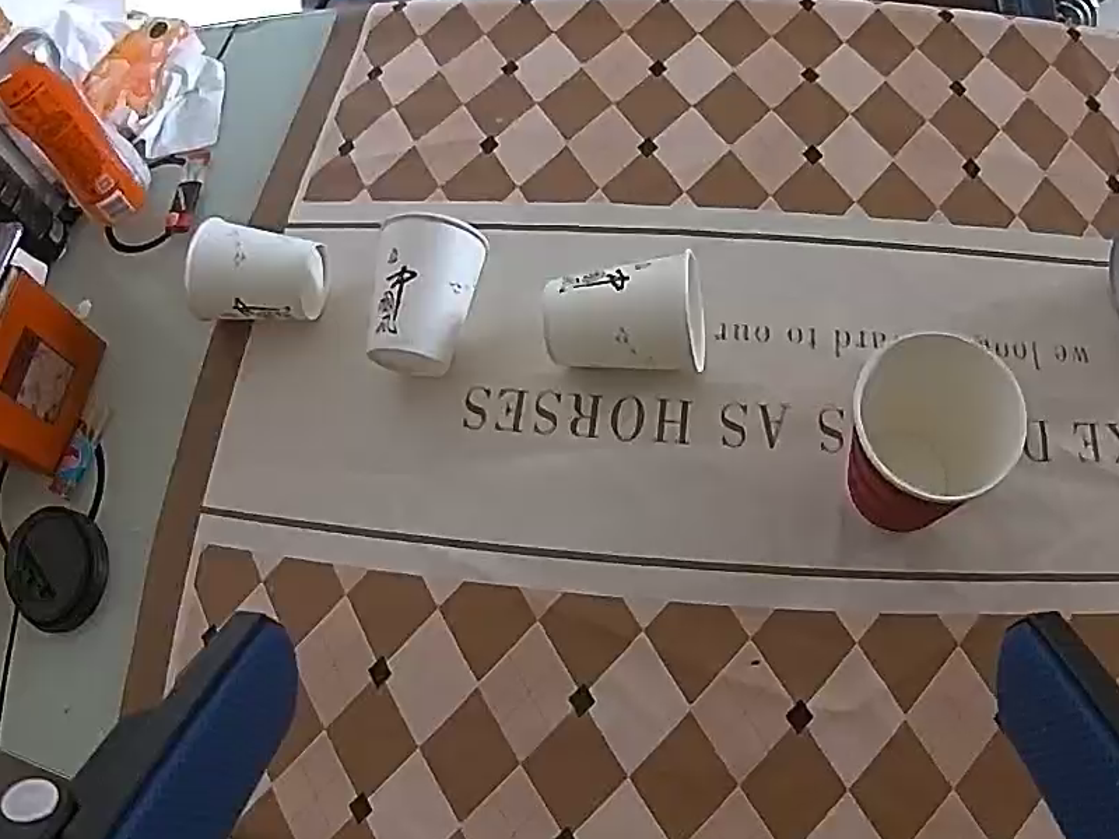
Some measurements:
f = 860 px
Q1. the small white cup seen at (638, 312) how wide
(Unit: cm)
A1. ~6.1cm

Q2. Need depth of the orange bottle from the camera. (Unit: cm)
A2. ~48.2cm

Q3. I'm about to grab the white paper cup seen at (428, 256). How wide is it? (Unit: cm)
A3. ~6.1cm

